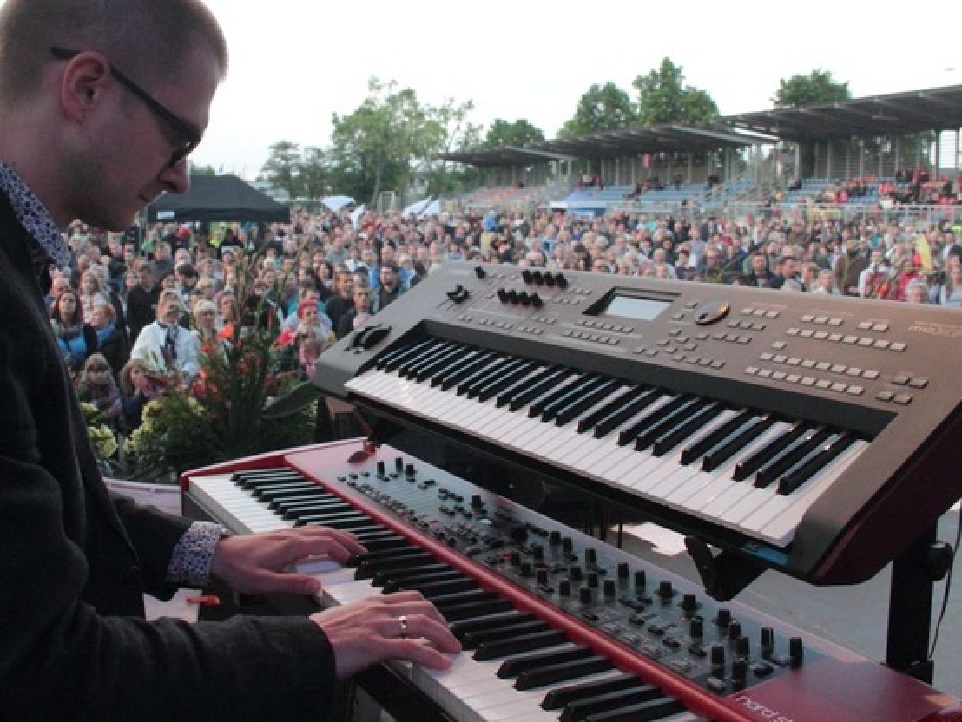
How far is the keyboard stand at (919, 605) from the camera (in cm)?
146.3
